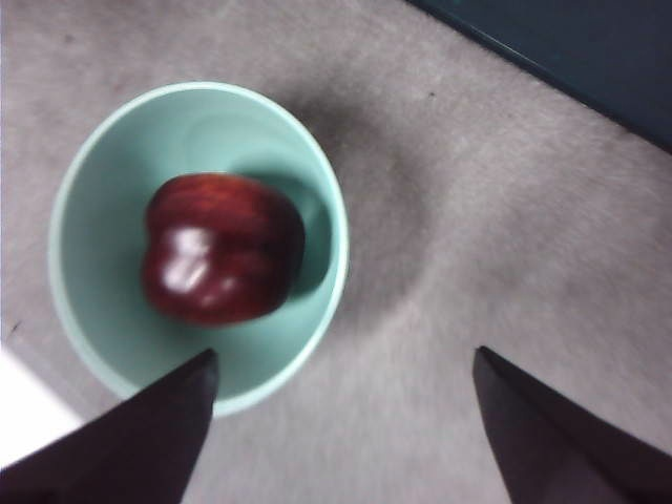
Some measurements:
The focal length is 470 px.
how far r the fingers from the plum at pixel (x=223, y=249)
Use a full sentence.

The distance from the fingertips to the plum at pixel (x=223, y=249) is 7.3 cm.

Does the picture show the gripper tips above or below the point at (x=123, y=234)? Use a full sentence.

The gripper tips appear below the point at (x=123, y=234) in the picture.

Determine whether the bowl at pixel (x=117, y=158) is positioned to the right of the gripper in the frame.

Nope.

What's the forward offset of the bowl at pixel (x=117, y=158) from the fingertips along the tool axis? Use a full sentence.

Looking down the gripper's axis, the fingertips are behind the bowl at pixel (x=117, y=158) by 9.3 cm.

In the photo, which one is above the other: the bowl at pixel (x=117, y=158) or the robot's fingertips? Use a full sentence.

The bowl at pixel (x=117, y=158) appears above the robot's fingertips in the photo.

